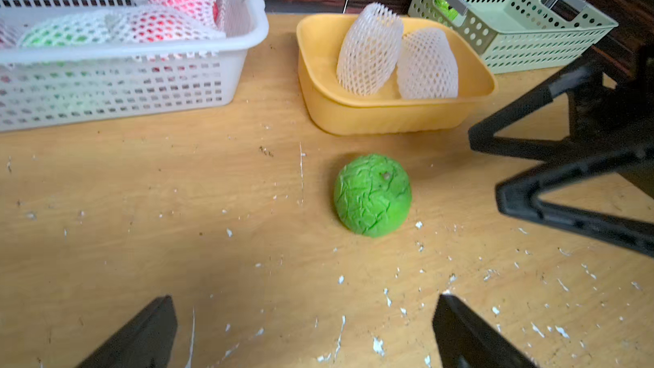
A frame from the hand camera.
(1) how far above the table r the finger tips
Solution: About 13.9 cm
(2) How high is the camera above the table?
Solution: About 24.4 cm
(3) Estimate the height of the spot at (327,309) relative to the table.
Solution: About 0.0 cm
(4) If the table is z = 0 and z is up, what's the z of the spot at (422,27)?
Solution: About 5.8 cm
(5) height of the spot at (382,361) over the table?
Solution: About 0.0 cm
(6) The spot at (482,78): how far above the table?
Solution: About 5.5 cm
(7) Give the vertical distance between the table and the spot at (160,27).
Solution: About 7.5 cm
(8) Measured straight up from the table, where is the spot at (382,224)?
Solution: About 3.8 cm
